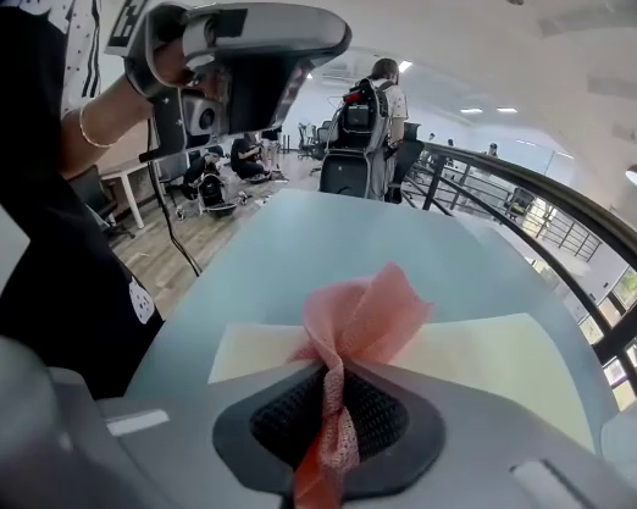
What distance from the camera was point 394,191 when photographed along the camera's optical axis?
4.998ft

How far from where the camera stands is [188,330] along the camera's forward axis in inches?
7.03

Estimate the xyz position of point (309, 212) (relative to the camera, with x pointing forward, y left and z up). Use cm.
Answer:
(44.9, 2.3, 10.2)

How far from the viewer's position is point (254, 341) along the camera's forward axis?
0.178 meters

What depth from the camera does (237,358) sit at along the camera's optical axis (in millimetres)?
161

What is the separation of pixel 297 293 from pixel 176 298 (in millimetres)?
1384

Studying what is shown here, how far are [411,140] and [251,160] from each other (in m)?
2.659

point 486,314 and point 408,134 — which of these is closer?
point 486,314

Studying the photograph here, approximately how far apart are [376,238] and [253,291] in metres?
0.265

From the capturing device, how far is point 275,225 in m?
0.387

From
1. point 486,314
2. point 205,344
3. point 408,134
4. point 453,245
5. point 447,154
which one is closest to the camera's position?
point 205,344

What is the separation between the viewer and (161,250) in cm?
155.1

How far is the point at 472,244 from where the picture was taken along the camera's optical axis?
16.22 inches

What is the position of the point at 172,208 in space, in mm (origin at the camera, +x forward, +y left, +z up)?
(2284, 2102, 689)

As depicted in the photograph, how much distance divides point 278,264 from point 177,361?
0.612ft

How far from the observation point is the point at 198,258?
150.6 cm

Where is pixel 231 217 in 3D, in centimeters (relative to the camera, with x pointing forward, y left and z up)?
(210.9, 104.4, 44.4)

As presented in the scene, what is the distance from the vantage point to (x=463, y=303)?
0.240 m

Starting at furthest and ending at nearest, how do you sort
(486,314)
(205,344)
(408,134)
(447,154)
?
(408,134)
(447,154)
(486,314)
(205,344)

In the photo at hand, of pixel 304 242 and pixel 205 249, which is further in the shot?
pixel 205 249

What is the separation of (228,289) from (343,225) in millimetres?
275

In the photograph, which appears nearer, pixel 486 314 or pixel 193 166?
pixel 486 314

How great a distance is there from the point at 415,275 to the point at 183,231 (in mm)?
2287
